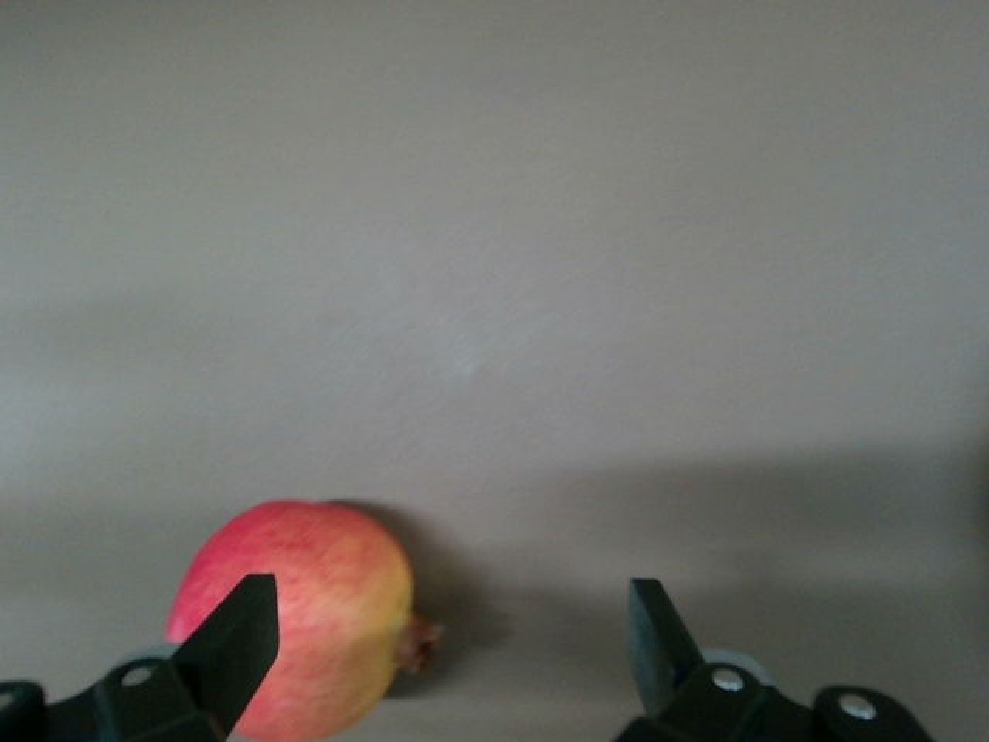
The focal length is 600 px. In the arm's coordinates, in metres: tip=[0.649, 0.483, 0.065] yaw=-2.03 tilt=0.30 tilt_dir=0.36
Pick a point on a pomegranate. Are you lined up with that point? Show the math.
Pomegranate: pixel (351, 629)
Spot straight below the gripper: (507, 543)
Error right in the image: about -0.034 m
Error up in the image: about -0.013 m
Image right, in the arm's axes = (cos(yaw), sin(yaw)) = (cos(-2.03), sin(-2.03)) = (-0.443, -0.896)
Image up, in the arm's axes = (-sin(yaw), cos(yaw)) = (0.896, -0.443)
Move = error right * image right + error up * image up = -0.034 * (-0.443, -0.896) + (-0.013) * (0.896, -0.443) = (0.003, 0.036) m
New position = tip + move = (0.649, 0.483) + (0.003, 0.036) = (0.652, 0.519) m
Length of the move = sqrt(0.003^2 + 0.036^2) = 0.036 m
Lined up (within 0.02 m)? 0.036 >= 0.02, so no
